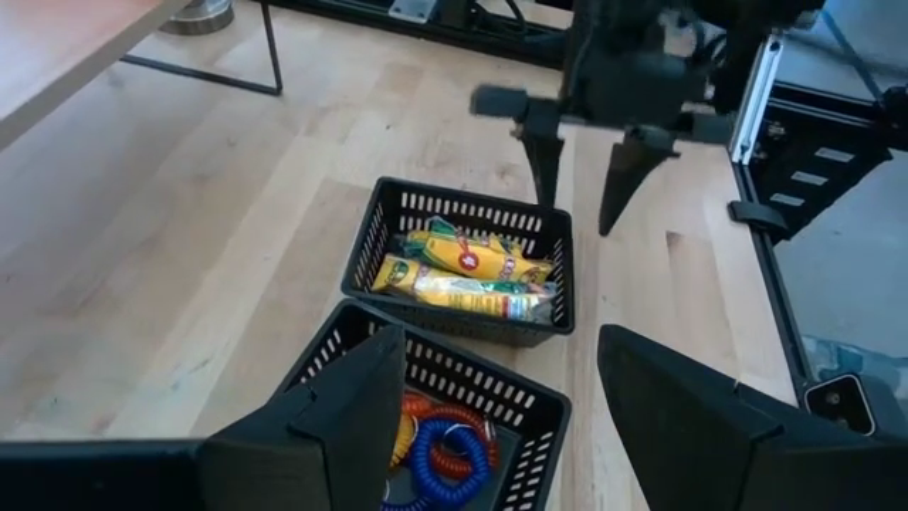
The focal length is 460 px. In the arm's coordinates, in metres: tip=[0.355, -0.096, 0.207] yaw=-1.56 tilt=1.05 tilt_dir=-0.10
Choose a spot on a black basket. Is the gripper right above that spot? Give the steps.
Black basket: at (405, 203)
Going straight down, the gripper lands: below the picture
Error right in the picture: about -0.023 m
Error up in the picture: about 0.216 m
Picture right, in the arm's axes = (cos(yaw), sin(yaw)) = (cos(-1.56), sin(-1.56)) = (0.011, -1.000)
Picture up, in the arm's axes = (-sin(yaw), cos(yaw)) = (1.000, 0.011)
Move = error right * picture right + error up * picture up = -0.023 * (0.011, -1.000) + 0.216 * (1.000, 0.011) = (0.216, 0.025) m
New position = tip + move = (0.355, -0.096) + (0.216, 0.025) = (0.571, -0.071) m
Distance to move = sqrt(0.216^2 + 0.025^2) = 0.217 m
Lined up (within 0.02 m)? 0.217 >= 0.02, so no
